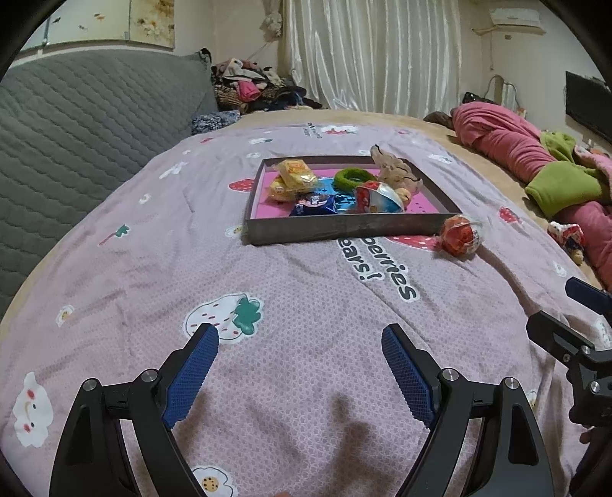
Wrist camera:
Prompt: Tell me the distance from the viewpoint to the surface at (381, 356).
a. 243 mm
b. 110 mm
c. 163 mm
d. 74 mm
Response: c

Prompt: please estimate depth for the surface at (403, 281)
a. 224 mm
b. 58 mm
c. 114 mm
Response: a

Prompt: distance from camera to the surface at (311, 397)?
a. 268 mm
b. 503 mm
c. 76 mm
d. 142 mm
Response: d

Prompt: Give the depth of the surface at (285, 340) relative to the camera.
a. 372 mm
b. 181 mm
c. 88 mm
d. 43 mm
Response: b

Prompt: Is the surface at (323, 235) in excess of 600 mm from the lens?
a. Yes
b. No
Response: b

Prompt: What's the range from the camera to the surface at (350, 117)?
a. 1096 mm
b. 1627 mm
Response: a

